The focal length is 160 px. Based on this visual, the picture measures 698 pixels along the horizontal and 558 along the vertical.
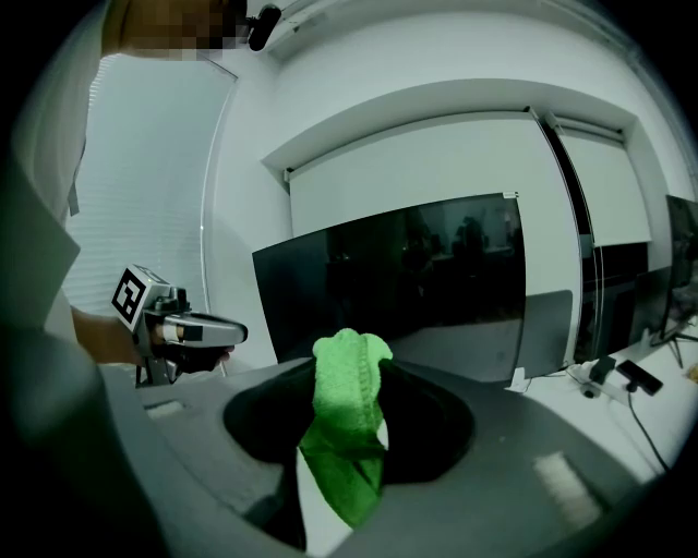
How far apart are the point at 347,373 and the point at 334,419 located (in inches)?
1.00

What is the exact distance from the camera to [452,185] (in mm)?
515

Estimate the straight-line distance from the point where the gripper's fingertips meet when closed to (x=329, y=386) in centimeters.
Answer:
3.0

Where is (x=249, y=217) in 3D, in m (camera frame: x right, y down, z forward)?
(-0.458, -0.273, 0.659)

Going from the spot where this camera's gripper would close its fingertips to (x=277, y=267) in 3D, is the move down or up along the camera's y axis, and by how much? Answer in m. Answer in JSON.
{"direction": "up", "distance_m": 0.078}

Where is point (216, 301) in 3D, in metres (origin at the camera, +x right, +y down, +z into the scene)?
(-0.487, 0.088, 0.504)

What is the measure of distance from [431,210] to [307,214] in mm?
672

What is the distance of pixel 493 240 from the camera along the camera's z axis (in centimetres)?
21.5

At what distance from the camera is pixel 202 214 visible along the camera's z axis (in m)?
0.487

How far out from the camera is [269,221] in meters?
0.771

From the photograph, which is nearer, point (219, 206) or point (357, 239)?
point (357, 239)

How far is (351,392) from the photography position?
7.2 centimetres

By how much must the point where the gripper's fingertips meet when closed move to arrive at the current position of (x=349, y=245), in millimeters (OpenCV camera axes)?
(6, -115, 214)

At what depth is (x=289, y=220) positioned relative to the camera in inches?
35.66

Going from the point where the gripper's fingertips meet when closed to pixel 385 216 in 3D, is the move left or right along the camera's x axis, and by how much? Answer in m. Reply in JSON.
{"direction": "right", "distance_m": 0.072}

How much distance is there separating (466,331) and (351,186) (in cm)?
69.0

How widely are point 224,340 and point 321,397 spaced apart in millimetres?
165

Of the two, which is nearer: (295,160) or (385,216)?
(385,216)

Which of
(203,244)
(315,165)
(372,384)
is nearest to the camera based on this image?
(372,384)

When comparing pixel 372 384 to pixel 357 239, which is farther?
pixel 357 239

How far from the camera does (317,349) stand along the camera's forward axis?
0.097m

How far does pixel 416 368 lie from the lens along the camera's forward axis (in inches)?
2.80

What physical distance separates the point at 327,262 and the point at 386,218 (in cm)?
14.8

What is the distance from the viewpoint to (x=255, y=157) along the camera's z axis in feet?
2.228

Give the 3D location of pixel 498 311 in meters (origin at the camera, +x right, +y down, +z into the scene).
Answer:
(0.254, 0.058, 0.222)

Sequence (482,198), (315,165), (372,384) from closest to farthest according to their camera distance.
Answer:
(372,384)
(482,198)
(315,165)

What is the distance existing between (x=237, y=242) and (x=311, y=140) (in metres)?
0.588
